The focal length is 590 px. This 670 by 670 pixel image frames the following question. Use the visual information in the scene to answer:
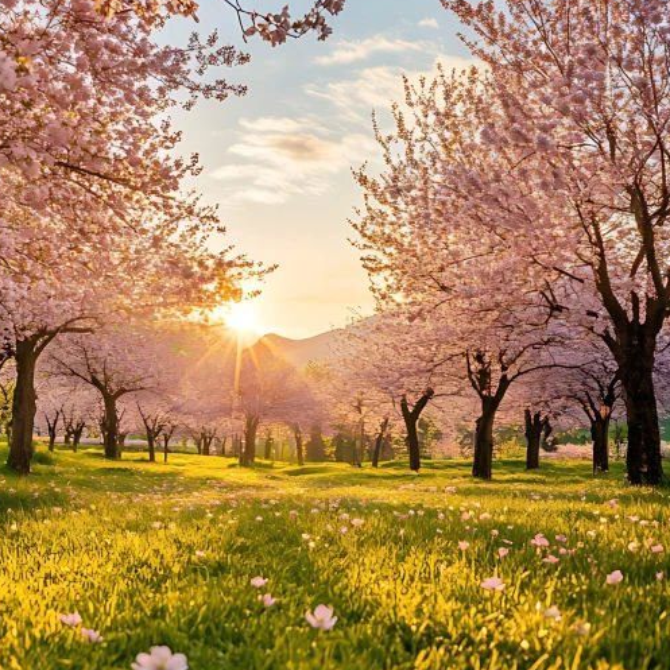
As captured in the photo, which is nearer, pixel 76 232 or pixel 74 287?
pixel 76 232

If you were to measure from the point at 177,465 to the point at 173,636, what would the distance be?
135 feet

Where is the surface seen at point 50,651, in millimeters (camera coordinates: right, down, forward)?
(-1195, 1335, 2290)

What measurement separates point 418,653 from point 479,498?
34.7 feet

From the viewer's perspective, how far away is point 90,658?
230 cm

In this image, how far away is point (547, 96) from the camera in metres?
15.1

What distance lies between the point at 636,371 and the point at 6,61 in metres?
16.3

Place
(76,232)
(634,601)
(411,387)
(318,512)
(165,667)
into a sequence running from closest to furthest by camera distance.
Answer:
(165,667) < (634,601) < (318,512) < (76,232) < (411,387)

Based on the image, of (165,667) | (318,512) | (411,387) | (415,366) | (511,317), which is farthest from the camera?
(411,387)

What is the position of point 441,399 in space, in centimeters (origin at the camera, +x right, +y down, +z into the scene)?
(1133, 727, 6627)

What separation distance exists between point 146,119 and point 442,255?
9.73 meters

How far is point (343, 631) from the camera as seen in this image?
2.78m

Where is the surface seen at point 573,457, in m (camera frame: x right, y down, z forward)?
(23.31, 12.38, 61.40)

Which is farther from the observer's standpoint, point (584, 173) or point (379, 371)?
point (379, 371)

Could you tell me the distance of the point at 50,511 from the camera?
23.6ft

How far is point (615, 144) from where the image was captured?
15.8m

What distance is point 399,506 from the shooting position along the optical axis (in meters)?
9.38

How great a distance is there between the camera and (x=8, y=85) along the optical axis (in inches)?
172

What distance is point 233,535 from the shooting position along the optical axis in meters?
5.36

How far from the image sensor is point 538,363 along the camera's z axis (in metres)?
32.8

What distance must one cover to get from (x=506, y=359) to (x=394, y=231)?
11.5m

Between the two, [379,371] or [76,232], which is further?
[379,371]

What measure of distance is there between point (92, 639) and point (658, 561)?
3.91 m
